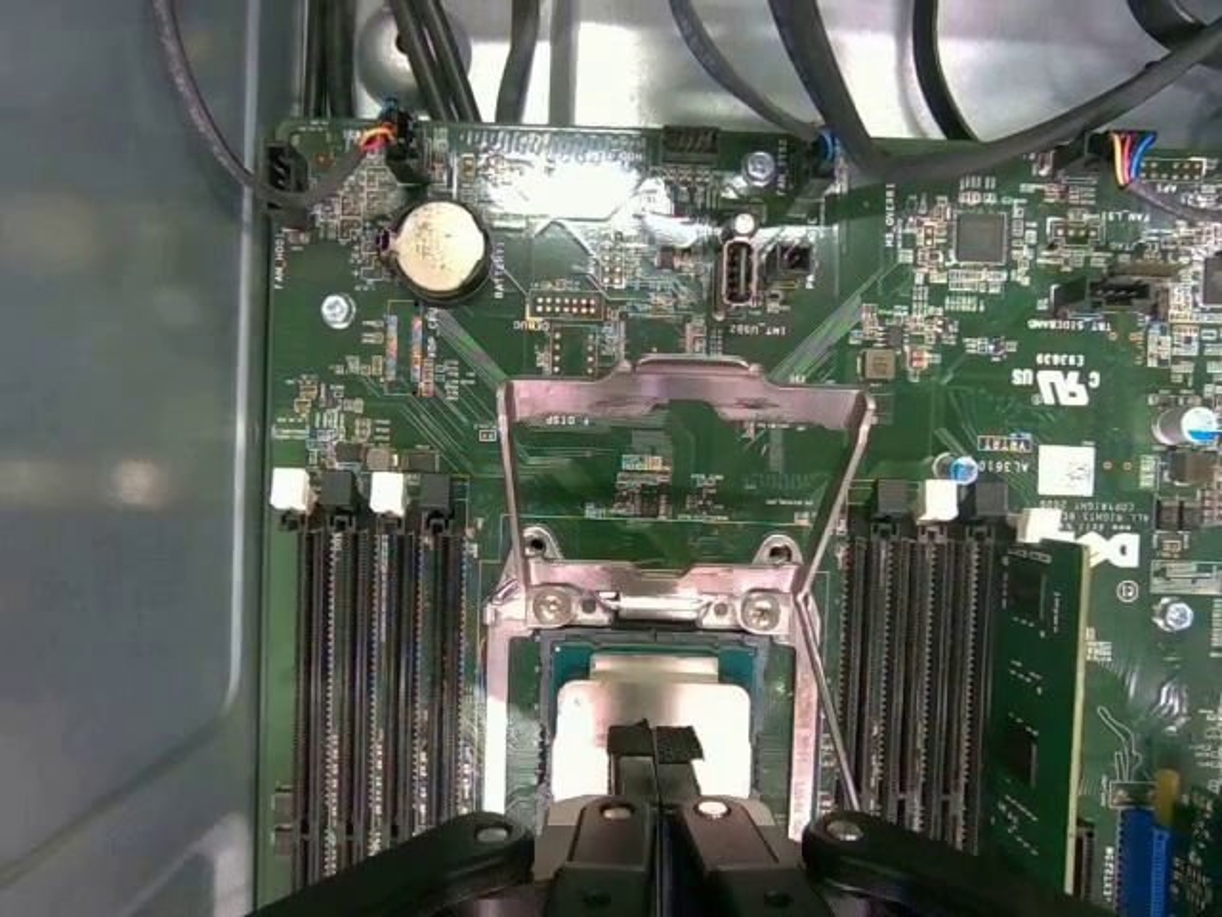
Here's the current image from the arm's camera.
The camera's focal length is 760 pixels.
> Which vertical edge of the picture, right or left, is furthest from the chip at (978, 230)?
left
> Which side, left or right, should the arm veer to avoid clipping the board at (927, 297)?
left
